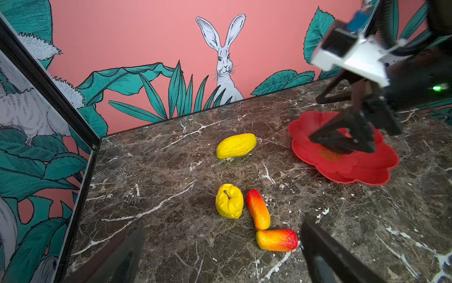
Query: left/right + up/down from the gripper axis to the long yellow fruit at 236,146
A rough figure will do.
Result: right by 45 mm, then down by 138 mm
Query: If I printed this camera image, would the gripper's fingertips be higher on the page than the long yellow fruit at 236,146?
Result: no
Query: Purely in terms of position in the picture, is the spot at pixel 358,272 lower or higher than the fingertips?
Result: lower
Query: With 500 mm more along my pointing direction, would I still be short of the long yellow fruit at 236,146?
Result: no
